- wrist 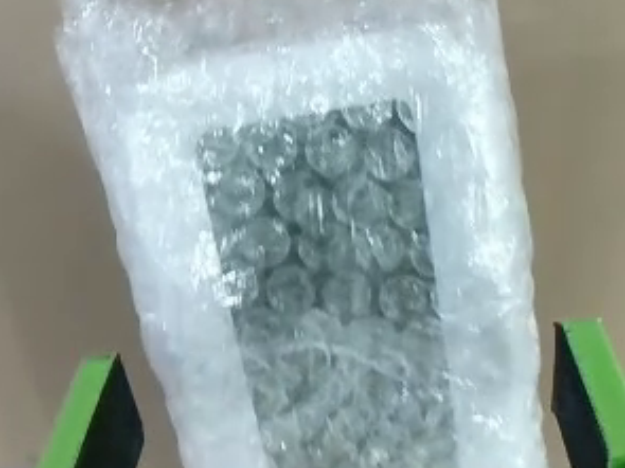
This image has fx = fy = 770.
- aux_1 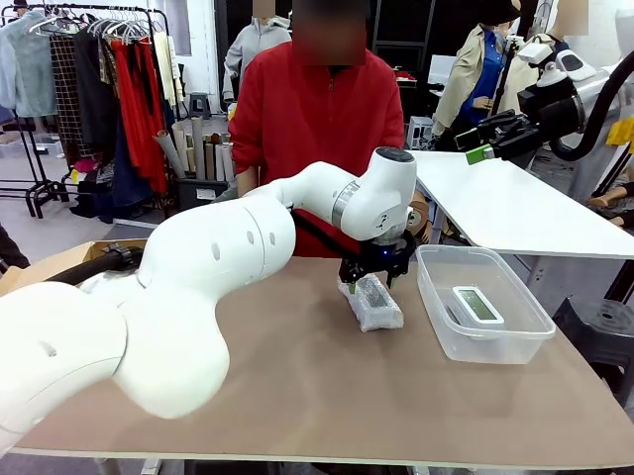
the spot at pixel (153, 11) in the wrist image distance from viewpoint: 13.7cm.
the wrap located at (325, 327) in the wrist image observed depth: 14.8cm.
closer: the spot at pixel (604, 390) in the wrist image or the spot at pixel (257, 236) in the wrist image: The spot at pixel (604, 390) in the wrist image.
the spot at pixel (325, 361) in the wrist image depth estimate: 15.1cm.
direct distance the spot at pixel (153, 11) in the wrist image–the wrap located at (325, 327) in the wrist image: 6.8cm.
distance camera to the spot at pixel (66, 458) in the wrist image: 12.1cm.
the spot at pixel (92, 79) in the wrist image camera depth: 13.6cm.
